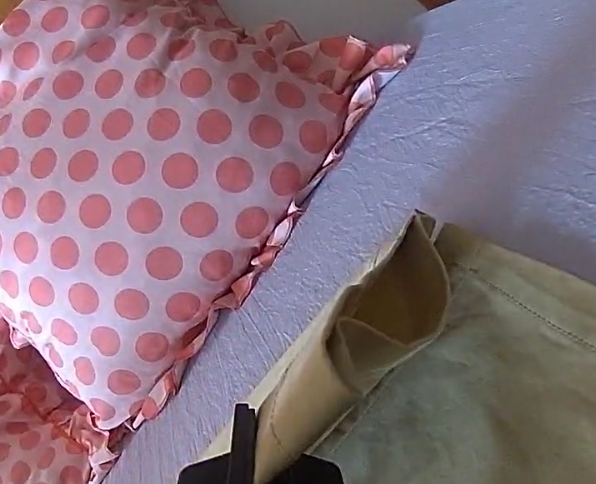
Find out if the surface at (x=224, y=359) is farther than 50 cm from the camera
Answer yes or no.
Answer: No.
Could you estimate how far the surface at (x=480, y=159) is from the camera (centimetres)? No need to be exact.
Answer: 24 cm.
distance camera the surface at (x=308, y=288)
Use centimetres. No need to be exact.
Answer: 32 cm.
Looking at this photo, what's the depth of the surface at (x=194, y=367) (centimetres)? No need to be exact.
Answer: 41 cm.
